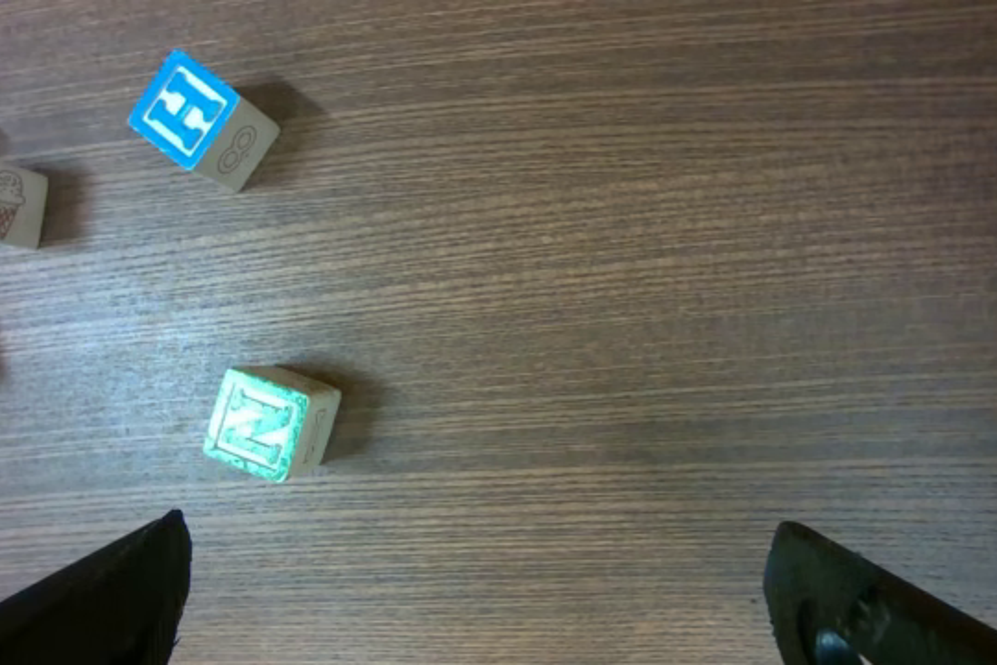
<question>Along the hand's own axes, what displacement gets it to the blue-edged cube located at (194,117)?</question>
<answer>Left by 9.2 centimetres, then up by 5.4 centimetres, then forward by 13.0 centimetres</answer>
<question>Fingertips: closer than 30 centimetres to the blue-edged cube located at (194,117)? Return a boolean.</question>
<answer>True</answer>
